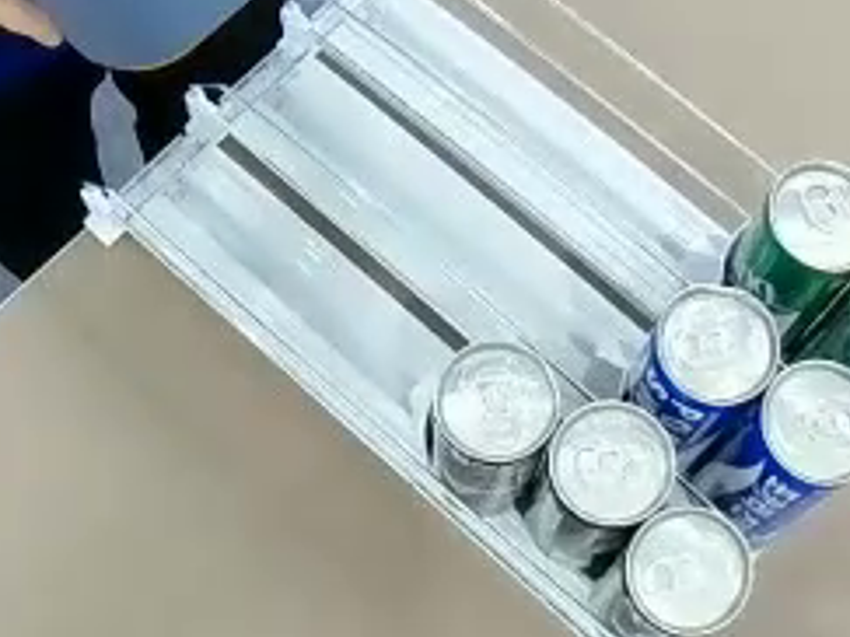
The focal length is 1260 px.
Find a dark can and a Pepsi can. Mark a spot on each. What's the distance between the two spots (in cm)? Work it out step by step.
Dark can: pixel (809, 439), depth ~ 46.6 cm
Pepsi can: pixel (715, 344), depth ~ 48.3 cm
Offset in the image plane ~ 5.1 cm
Depth offset = 48.3 - 46.6 = 1.7 cm
Total distance = sqrt(offset in the image plane**2 + depth offset**2) = sqrt(5.1**2 + 1.7**2) = 5.4 cm
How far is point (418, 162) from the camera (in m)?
0.668
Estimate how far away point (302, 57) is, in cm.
69.5
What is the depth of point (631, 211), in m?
0.647
